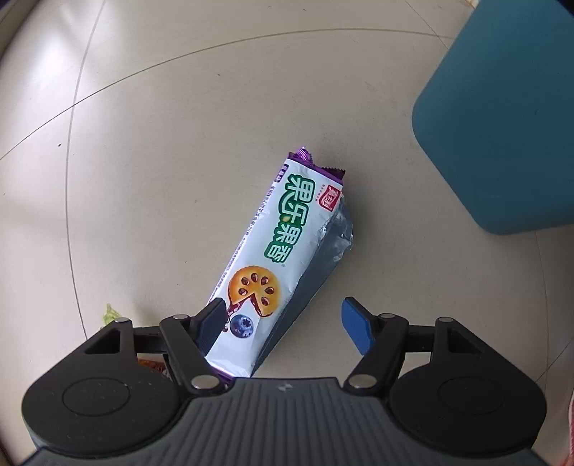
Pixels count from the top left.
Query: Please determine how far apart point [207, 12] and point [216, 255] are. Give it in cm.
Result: around 39.5 cm
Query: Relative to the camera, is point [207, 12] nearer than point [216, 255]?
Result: no
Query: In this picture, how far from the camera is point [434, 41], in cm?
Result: around 31.5 cm
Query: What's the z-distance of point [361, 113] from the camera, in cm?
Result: around 27.3 cm
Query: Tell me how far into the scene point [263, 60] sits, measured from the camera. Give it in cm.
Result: around 28.7 cm
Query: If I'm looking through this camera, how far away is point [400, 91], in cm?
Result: around 28.3 cm
